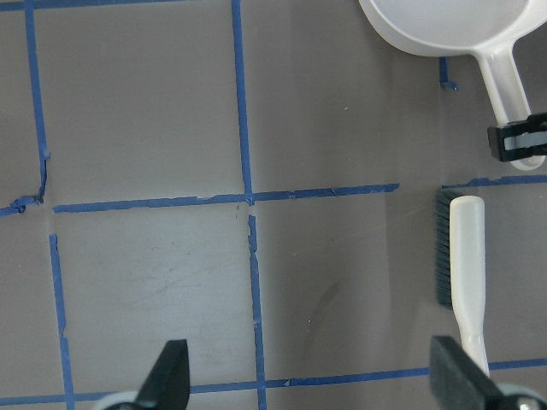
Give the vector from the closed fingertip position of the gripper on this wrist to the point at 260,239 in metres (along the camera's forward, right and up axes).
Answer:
(0.325, -0.031, 0.017)

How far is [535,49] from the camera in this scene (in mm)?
476

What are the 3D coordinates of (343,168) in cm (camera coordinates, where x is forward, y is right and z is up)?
(48.1, 8.2, 4.6)

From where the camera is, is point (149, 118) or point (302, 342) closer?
point (149, 118)

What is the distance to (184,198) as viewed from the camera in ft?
1.569

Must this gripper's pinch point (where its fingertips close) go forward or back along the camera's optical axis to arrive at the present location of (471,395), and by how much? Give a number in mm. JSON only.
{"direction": "back", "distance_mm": 46}

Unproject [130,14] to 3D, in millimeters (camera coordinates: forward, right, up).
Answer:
(458, -168, 222)

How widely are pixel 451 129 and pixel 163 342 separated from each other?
44.0 centimetres

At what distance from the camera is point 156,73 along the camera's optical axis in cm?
46.4

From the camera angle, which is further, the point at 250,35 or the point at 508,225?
the point at 508,225

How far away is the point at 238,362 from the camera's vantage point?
498 millimetres

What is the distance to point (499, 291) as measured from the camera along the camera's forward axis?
1.647ft

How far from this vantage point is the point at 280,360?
0.500 metres

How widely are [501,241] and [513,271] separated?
42 millimetres

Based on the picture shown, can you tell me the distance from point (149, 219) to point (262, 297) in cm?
16.8

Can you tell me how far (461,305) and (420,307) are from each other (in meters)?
0.066

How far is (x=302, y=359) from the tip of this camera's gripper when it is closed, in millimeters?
367

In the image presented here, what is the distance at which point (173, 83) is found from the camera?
46.6cm

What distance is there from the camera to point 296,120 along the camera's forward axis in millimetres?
474

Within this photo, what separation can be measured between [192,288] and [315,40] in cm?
33.3

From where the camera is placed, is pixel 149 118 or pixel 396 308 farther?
pixel 396 308

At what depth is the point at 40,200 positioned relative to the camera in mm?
472

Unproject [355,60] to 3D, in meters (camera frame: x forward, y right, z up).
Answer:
(0.470, 0.095, 0.174)

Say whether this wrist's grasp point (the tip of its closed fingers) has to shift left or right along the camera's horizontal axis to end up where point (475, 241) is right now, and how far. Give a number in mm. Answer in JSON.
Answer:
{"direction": "right", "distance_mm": 209}

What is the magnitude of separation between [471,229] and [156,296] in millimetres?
375
